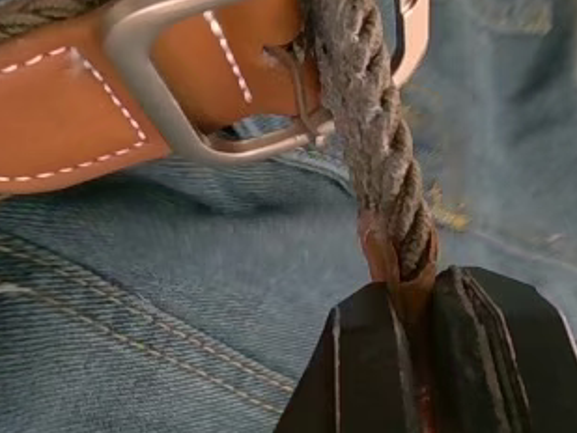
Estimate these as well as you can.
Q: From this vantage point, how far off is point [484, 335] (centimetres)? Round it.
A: around 7 centimetres
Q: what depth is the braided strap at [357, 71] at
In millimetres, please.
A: around 90 millimetres
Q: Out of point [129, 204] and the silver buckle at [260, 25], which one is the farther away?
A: point [129, 204]
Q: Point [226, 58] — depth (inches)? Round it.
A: around 4 inches
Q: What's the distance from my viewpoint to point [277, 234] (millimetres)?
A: around 189 millimetres
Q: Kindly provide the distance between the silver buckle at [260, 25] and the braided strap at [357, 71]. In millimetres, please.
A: around 17 millimetres
